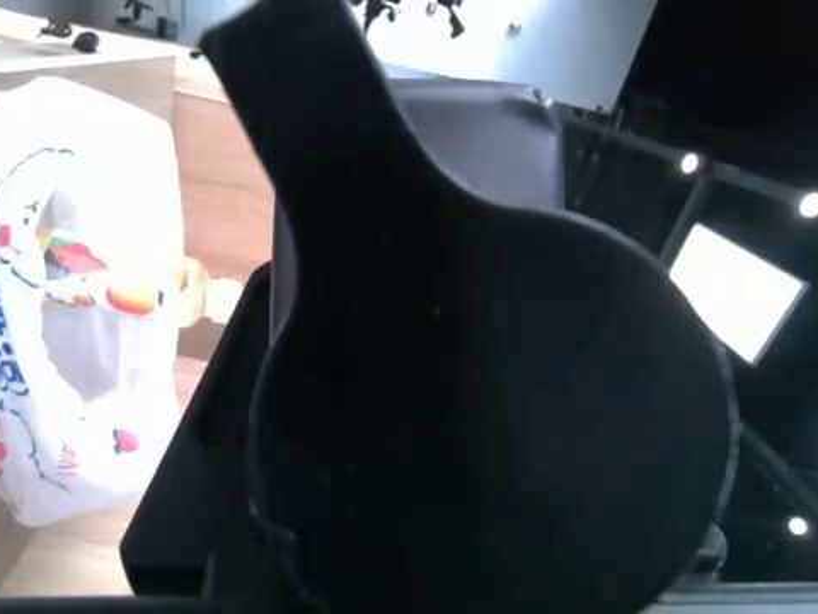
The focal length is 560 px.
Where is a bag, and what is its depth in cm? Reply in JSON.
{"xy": [26, 244], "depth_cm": 34.4}
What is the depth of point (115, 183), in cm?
45.2
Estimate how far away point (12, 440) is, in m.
0.396
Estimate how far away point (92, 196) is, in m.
0.466
